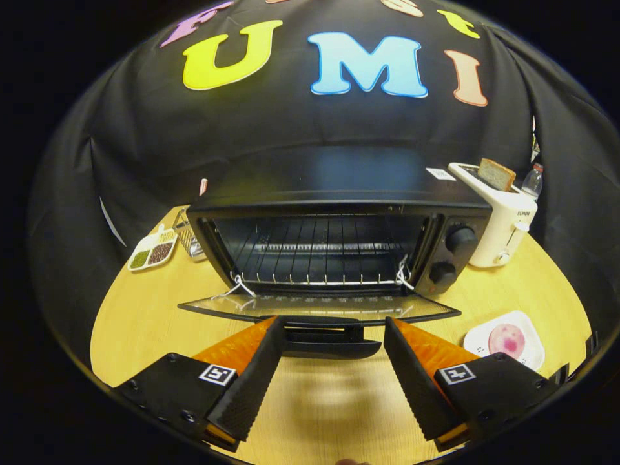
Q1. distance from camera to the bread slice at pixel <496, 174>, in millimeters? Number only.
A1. 284

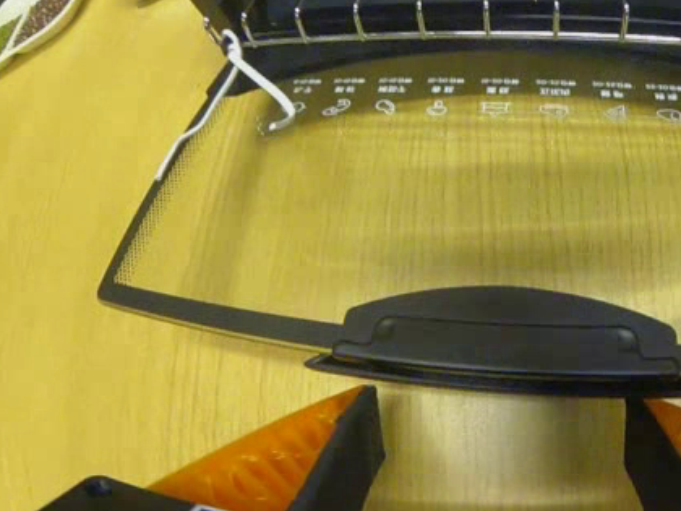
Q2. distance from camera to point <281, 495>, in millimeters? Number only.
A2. 103

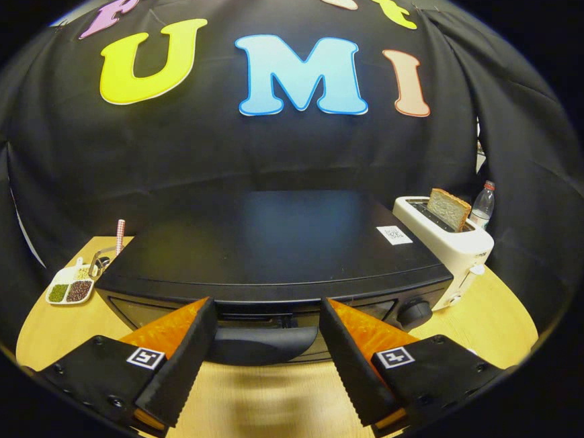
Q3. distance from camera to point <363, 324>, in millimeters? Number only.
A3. 103

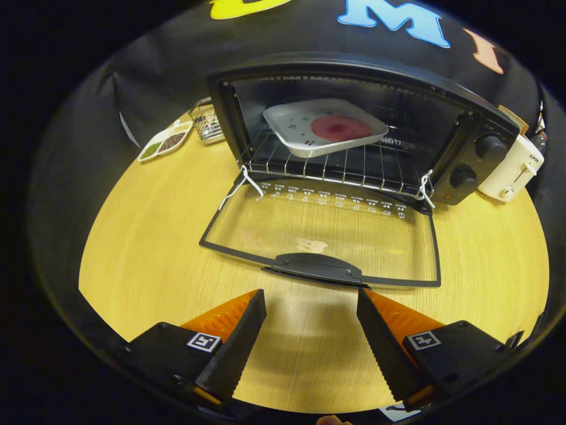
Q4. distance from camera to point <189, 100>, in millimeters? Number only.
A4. 521

